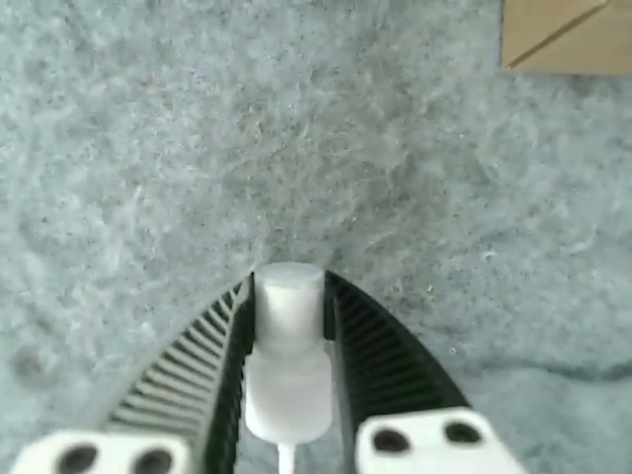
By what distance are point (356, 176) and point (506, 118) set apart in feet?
0.200

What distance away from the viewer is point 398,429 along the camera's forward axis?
0.076m

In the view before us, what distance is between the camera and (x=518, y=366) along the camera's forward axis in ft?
0.569

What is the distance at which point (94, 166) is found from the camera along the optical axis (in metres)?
0.167

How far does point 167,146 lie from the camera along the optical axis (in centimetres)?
16.7

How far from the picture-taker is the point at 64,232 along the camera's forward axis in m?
0.168

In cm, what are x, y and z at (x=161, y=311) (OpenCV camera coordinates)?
(-5.9, 2.7, 17.1)

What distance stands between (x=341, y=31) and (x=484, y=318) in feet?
0.401

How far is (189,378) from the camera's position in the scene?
9.3cm

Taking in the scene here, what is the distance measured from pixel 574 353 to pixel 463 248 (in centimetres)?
6.0

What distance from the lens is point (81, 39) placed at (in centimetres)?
16.5

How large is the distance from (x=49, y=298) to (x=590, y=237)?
8.24 inches

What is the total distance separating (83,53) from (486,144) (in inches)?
6.09

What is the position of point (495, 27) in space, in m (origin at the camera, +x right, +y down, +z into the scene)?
(0.068, -0.080, 0.168)

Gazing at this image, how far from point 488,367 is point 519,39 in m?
0.122

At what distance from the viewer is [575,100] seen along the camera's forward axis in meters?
0.171

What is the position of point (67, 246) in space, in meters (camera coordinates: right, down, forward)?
(-0.093, 0.002, 0.168)

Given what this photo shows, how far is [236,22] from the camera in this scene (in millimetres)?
166
